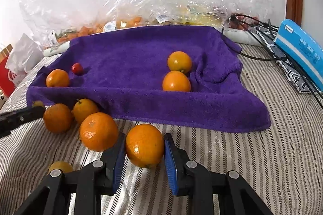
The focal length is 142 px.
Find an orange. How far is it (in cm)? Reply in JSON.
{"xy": [145, 145], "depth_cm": 9.8}
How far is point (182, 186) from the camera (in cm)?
6.4
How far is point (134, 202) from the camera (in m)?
0.100
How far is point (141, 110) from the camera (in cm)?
14.9
